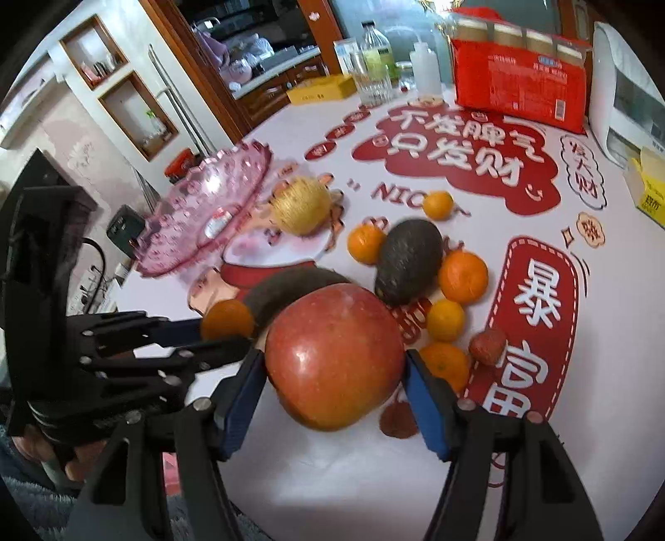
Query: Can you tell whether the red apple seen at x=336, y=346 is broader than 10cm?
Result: No.
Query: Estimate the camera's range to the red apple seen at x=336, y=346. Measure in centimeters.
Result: Around 8.9cm.
